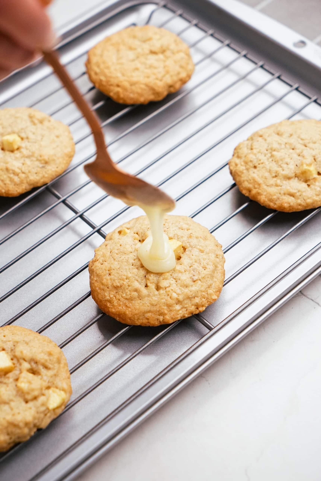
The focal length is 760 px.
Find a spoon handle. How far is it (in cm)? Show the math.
Pixel: (78, 101)
Edges: (48, 51), (111, 163)
Size in pixels = √((111 - 48)² + (163 - 51)²) = 129 px
Actual size ≈ 5.9 cm
Distance = focal length · actual size / size in pixels = 760 · 5.9 / 129 = 34.8 cm
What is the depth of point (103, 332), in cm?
45.8
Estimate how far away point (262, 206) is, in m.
0.507
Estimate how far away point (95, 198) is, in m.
0.521
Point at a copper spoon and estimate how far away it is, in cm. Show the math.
Pixel: (103, 160)
Edges: (43, 52), (164, 210)
Size in pixels = √((164 - 43)² + (210 - 52)²) = 199 px
Actual size ≈ 10.3 cm
Distance = focal length · actual size / size in pixels = 760 · 10.3 / 199 = 39.3 cm
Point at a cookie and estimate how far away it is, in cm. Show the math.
Pixel: (151, 287)
Edges: (90, 283), (224, 263)
Size in pixels = √((224 - 90)² + (283 - 263)²) = 135 px
Actual size ≈ 8.1 cm
Distance = focal length · actual size / size in pixels = 760 · 8.1 / 135 = 45.6 cm
